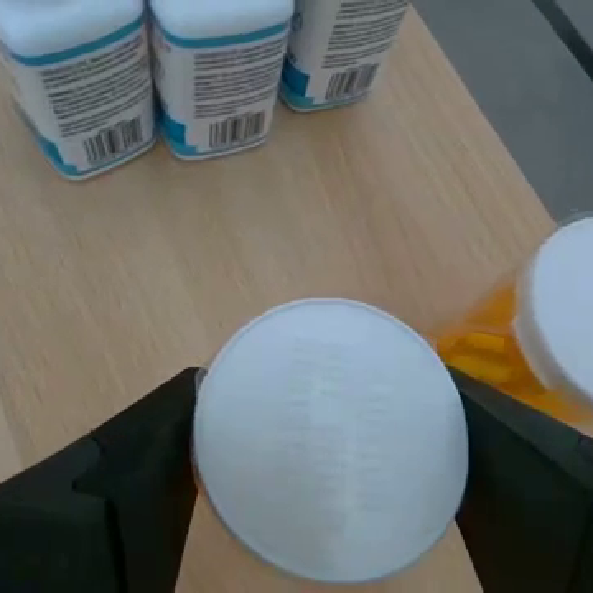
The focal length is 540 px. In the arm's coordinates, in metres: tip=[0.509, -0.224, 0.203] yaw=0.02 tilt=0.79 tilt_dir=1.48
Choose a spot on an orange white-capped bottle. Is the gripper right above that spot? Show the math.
Orange white-capped bottle: pixel (331, 438)
Going straight down, the gripper lands at: (323, 392)
Error right in the picture ≈ -0.003 m
Error up in the picture ≈ -0.013 m
Picture right, in the arm's axes = (cos(yaw), sin(yaw)) = (cos(0.02), sin(0.02)) = (1.000, 0.020)
Picture up, in the arm's axes = (-sin(yaw), cos(yaw)) = (-0.020, 1.000)
Move = error right × picture right + error up × picture up = -0.003 × (1.000, 0.020) + (-0.013) × (-0.020, 1.000) = (-0.003, -0.013) m
Goal = tip + move = (0.509, -0.224) + (-0.003, -0.013) = (0.506, -0.237) m
Length of the move = √((-0.003)² + (-0.013)²) = 0.013 m
Lined up (within 0.02 m)? 0.013 < 0.02, so yes
